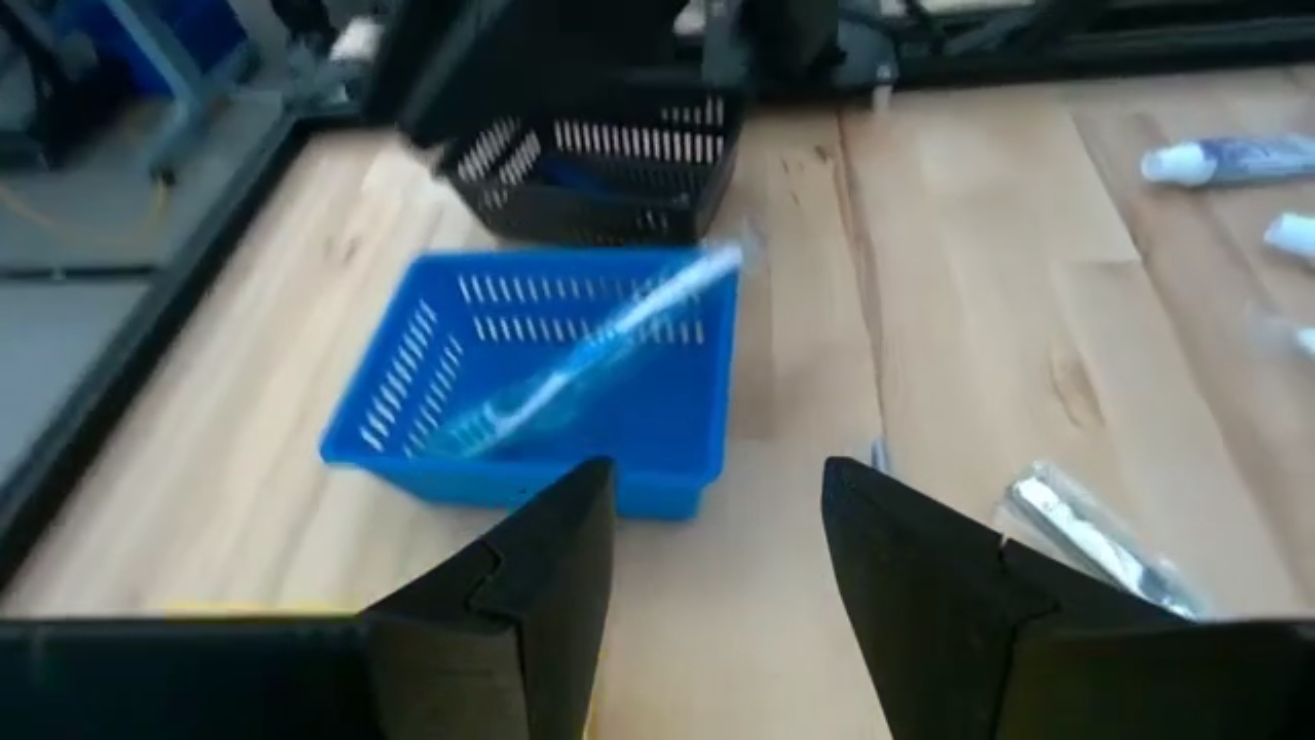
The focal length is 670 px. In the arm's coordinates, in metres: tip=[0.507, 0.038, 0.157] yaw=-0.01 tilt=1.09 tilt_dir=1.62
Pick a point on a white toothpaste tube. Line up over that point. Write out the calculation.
White toothpaste tube: pixel (1225, 161)
Going straight down, the gripper lands at: (751, 739)
Offset right in the picture ≈ 0.271 m
Offset up in the picture ≈ 0.256 m
Picture right, in the arm's axes = (cos(yaw), sin(yaw)) = (cos(-0.01), sin(-0.01)) = (1.000, -0.010)
Picture up, in the arm's axes = (-sin(yaw), cos(yaw)) = (0.010, 1.000)
Move = offset right × picture right + offset up × picture up = 0.271 × (1.000, -0.010) + 0.256 × (0.010, 1.000) = (0.274, 0.253) m
Goal = tip + move = (0.507, 0.038) + (0.274, 0.253) = (0.781, 0.291) m
Distance to move = √(0.274² + 0.253²) = 0.373 m
Lined up already (within 0.02 m)? 0.373 ≥ 0.02, so no
